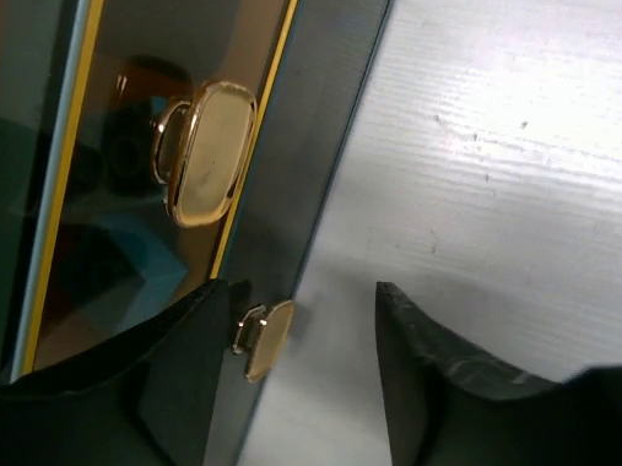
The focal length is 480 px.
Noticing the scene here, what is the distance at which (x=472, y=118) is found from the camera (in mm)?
212

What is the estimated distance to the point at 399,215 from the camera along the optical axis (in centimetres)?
22.9

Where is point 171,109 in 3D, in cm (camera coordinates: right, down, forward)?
(-3.4, -3.0, 11.7)

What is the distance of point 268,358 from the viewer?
22.0cm

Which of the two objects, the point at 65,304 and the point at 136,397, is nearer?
the point at 136,397

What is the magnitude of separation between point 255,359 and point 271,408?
0.076 meters

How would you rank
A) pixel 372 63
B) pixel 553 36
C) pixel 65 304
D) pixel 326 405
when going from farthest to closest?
pixel 326 405
pixel 372 63
pixel 553 36
pixel 65 304

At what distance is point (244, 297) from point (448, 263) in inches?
3.71

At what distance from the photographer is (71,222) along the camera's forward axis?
0.106 meters

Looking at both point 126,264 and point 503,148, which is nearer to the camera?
point 126,264

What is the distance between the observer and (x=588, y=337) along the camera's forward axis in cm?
20.1

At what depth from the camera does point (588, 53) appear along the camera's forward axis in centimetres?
19.1

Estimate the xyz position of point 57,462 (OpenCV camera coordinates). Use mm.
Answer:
(-32, 29, 60)

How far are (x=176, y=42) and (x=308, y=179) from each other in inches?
4.36

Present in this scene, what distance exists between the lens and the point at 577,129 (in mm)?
195

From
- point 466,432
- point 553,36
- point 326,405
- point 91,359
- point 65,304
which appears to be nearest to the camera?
point 466,432

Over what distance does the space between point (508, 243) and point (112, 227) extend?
0.164 meters

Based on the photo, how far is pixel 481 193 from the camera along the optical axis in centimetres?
21.3

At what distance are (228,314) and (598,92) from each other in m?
0.174

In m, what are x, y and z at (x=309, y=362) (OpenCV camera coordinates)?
(-0.001, 0.069, 0.257)

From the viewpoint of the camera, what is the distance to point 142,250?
132 millimetres

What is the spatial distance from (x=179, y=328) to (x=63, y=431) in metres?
0.048

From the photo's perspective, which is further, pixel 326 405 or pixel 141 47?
pixel 326 405
